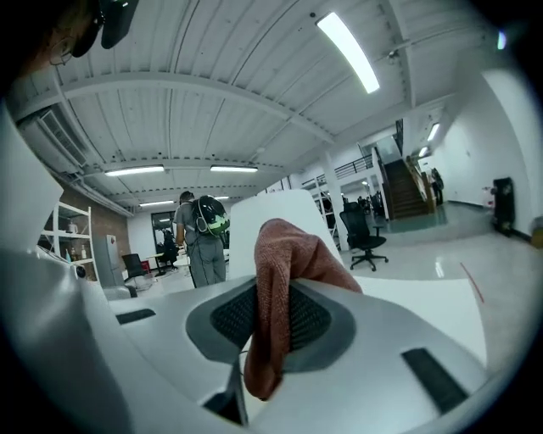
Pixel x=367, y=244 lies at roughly 1.68 m from the camera.
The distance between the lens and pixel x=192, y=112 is 1.45 m.
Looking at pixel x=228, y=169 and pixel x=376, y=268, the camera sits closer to pixel x=376, y=268.
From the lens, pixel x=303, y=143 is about 3.02 m away.
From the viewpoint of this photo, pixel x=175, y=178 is 3.19 m away.
